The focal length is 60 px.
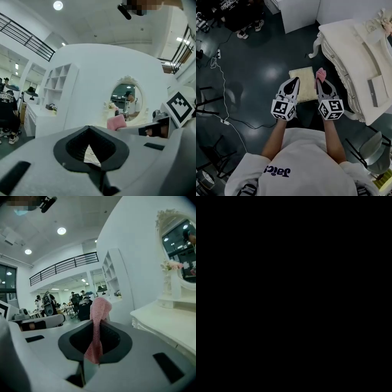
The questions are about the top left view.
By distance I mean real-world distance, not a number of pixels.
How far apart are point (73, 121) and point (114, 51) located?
1657 millimetres

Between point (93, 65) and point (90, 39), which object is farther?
point (90, 39)

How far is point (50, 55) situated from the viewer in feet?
7.91

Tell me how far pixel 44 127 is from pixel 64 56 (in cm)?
239.6

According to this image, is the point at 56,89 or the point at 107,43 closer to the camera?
the point at 56,89

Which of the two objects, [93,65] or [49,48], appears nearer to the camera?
[93,65]

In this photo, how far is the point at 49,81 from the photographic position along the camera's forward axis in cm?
135.3

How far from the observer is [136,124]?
737mm

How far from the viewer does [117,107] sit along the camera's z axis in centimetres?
89.3

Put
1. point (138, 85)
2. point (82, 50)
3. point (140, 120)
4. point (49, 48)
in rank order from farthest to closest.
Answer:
point (49, 48), point (82, 50), point (138, 85), point (140, 120)

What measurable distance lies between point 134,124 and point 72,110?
1.05 meters

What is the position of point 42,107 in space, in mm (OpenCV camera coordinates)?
(-1412, 255, 1209)

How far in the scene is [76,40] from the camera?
11.579ft

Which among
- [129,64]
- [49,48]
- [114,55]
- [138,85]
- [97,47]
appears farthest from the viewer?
[49,48]

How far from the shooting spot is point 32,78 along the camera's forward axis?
343.0 cm

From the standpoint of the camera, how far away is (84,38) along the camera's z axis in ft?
11.99

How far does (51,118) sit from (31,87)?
1745 millimetres

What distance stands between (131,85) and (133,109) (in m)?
0.35

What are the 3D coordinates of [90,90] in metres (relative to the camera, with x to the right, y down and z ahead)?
(-0.142, -0.144, 1.122)

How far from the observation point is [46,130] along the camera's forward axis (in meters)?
0.77

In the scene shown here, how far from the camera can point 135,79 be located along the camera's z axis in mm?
849

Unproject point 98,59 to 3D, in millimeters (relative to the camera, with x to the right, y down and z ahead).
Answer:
(38, -848, 1227)

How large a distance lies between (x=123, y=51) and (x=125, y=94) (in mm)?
883
